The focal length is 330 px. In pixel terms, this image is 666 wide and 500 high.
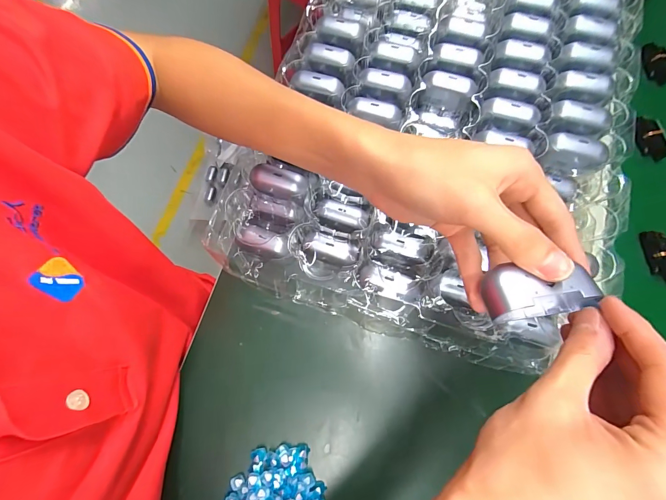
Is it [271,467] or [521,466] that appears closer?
[521,466]

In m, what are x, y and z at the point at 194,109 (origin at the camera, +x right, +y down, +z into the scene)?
(-0.124, -0.126, 0.293)

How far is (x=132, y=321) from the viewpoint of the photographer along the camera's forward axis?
0.241m

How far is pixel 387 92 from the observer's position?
1.145 feet

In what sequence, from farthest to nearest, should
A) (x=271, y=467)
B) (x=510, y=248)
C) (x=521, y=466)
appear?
(x=271, y=467)
(x=510, y=248)
(x=521, y=466)

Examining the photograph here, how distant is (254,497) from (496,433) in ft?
0.769

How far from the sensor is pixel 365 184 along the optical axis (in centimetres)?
22.0

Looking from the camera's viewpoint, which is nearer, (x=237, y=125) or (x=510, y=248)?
(x=510, y=248)

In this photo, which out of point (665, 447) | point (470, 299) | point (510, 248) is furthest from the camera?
point (470, 299)

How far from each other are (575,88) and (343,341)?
35.3cm

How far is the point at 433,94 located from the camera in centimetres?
35.3

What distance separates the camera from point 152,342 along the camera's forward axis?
0.258 metres

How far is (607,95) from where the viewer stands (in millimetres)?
335

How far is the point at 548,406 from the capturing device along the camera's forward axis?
15.6 cm

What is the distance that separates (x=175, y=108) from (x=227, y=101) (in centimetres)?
6.8

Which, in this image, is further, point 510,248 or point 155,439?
point 155,439

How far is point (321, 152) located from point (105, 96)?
154 mm

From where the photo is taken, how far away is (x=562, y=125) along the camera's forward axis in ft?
1.082

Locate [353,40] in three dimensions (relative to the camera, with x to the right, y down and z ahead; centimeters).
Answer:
(2.3, -23.3, 36.6)

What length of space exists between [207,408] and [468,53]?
0.453 meters

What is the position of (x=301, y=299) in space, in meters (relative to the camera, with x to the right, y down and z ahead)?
(-0.033, 0.052, 0.346)

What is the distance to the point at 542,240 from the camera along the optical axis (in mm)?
174

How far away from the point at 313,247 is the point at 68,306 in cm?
19.5
